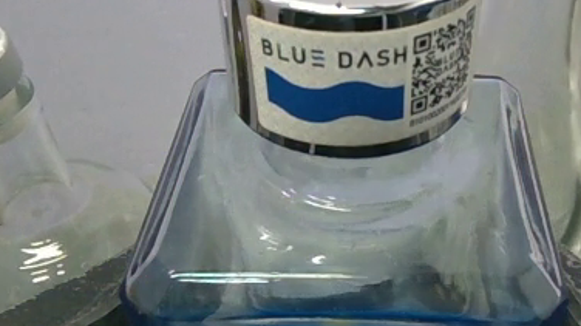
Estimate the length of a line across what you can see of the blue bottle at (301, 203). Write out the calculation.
Physical size ≈ 5.4 cm
Edge pixels: (153, 203), (540, 203)
Size in pixels = 540 - 153 = 387 px
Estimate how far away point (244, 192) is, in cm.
9.0
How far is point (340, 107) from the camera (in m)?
0.08
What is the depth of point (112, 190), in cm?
28.1
